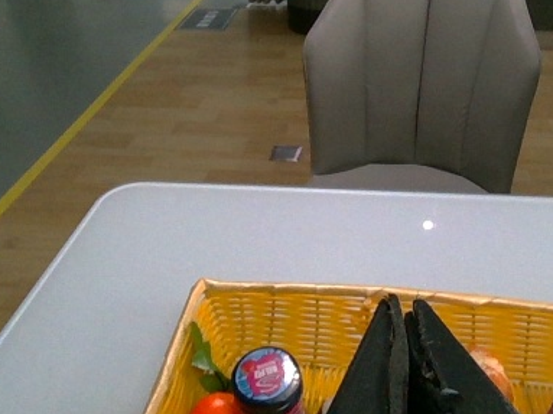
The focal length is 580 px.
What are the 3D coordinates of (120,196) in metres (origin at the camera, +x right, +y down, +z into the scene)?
(-0.197, -0.013, 0.766)

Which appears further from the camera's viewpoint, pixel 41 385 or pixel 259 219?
pixel 259 219

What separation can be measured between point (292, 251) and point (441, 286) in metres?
0.169

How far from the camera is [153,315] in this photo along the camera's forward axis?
581 millimetres

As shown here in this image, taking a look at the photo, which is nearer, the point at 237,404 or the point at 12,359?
the point at 237,404

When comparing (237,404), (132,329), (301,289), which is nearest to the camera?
(237,404)

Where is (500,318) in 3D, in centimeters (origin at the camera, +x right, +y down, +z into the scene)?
(18.0, 9.0, 44.7)

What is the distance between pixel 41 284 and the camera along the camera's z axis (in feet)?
2.088

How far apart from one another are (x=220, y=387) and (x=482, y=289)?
284 mm

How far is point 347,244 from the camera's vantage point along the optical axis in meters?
0.653

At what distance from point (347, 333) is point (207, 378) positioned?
0.116 m

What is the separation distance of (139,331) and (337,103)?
23.88 inches

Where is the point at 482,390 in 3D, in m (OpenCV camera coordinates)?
(0.027, 0.024, 0.072)

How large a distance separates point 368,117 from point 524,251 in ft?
1.652

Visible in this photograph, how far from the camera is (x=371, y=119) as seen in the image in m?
1.059

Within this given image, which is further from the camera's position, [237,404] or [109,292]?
[109,292]

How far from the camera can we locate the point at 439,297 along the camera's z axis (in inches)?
17.84

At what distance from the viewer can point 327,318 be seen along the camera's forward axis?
1.551 feet

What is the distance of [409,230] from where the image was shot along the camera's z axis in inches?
26.17

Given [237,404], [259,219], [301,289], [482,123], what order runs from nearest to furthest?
[237,404], [301,289], [259,219], [482,123]

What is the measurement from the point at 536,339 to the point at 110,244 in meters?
0.470

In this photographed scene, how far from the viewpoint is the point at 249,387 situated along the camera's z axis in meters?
0.380

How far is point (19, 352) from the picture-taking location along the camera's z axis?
0.560 m
